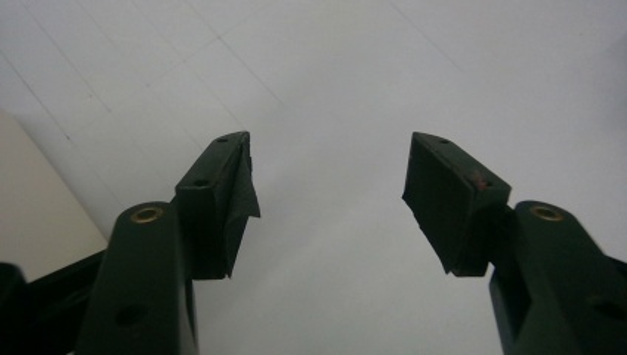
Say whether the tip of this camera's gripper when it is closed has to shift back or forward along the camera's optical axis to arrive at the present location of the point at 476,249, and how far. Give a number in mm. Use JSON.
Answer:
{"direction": "back", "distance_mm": 26}

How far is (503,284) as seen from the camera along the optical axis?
0.238 feet

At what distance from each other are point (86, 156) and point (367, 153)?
18.2 cm

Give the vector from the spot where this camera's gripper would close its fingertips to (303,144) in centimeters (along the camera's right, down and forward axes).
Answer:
(-1.1, -1.8, 10.8)

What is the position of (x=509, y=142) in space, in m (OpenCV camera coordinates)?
(0.139, -0.025, 0.227)

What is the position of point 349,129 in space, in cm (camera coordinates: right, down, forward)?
(2.5, -3.3, 22.1)

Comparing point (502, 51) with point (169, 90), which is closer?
point (169, 90)

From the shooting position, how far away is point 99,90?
215 millimetres

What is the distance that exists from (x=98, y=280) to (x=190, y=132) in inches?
6.64

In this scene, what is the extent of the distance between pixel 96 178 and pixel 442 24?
10.60 inches

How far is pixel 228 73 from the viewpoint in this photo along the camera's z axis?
22.5cm

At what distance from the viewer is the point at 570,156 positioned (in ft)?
0.747

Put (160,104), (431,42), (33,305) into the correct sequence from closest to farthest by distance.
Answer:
(33,305) < (160,104) < (431,42)

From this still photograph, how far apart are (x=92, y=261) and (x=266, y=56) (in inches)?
7.51

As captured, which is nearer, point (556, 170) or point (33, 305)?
point (33, 305)

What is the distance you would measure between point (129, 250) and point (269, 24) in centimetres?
21.5

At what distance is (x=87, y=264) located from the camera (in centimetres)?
7.1

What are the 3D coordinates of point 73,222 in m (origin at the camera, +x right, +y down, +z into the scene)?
(-0.144, 0.027, 0.190)

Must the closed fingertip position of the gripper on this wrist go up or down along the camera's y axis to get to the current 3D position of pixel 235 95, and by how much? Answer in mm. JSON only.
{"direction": "up", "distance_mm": 52}

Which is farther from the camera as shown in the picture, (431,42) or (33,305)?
(431,42)

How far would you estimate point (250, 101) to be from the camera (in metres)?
0.221

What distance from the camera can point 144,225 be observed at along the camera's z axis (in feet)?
0.234

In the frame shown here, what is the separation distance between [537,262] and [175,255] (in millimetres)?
70

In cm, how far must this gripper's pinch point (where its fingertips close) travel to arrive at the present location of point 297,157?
10.7

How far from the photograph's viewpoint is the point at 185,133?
212 millimetres

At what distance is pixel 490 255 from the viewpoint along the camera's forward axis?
0.081m

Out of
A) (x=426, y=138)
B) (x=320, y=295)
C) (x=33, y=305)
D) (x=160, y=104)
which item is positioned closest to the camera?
(x=33, y=305)
